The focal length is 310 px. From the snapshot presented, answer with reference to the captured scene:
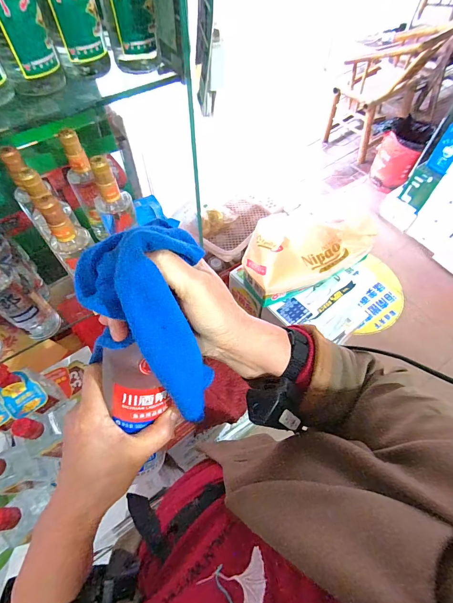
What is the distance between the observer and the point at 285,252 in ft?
2.205

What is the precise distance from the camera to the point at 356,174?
2164mm

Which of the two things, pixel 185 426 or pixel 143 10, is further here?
pixel 185 426

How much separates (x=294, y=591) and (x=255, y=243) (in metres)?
0.528

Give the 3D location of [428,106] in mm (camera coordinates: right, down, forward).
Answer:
(1388, -1339, 2129)

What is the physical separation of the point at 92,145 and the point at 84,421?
0.611 meters

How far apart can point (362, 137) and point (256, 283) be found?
6.756ft

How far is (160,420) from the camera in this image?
28.4 cm

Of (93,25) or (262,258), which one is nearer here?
(93,25)

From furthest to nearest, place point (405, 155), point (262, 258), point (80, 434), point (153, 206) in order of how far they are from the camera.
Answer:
point (405, 155) → point (153, 206) → point (262, 258) → point (80, 434)

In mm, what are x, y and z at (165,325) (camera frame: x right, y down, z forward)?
(-43, 17, 220)

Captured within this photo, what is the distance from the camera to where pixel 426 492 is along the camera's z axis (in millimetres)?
192

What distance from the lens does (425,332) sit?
1463 millimetres

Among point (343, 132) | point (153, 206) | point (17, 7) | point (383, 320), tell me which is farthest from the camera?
point (343, 132)

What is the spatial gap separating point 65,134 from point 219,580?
0.682m

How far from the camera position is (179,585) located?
0.800ft

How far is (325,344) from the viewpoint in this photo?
1.066ft

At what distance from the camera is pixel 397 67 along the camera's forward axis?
203.9cm

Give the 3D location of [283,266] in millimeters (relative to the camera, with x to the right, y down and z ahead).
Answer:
(121, -76, 666)

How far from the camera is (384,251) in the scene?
1.720 metres

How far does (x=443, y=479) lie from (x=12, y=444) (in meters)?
0.691

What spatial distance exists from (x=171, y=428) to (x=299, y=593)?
148 mm

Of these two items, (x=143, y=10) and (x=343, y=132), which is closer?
(x=143, y=10)
